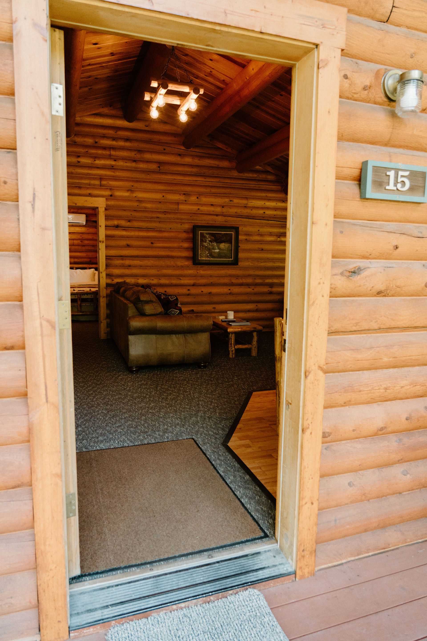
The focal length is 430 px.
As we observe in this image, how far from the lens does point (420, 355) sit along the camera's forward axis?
2.19 metres

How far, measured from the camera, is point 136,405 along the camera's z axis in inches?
171

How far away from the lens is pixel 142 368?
5.69m

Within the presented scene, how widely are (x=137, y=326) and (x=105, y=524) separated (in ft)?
10.2

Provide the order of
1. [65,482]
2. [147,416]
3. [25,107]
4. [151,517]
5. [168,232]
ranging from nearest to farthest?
[25,107] → [65,482] → [151,517] → [147,416] → [168,232]

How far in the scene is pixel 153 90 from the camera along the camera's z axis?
18.8ft

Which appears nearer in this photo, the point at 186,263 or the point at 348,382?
the point at 348,382

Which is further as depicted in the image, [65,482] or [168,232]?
[168,232]

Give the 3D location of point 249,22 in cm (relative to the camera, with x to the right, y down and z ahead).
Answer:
(14, -114, 166)

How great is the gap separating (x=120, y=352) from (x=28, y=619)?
4.77m

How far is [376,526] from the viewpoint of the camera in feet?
7.17

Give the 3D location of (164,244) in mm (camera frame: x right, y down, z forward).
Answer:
(-866, -1341, 7609)

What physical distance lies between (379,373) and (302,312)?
1.79 ft

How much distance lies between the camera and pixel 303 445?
196cm

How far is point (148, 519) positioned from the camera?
7.98 feet

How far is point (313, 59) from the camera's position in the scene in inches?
70.3

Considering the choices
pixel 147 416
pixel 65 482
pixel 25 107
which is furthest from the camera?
pixel 147 416

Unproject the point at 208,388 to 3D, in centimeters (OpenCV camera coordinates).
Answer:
(-6, 77, 491)

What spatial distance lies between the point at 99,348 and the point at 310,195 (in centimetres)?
551

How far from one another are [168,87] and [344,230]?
12.5 feet

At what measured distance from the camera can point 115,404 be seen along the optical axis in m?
4.37

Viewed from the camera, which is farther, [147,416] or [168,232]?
[168,232]

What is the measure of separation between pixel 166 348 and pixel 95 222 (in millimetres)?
5901
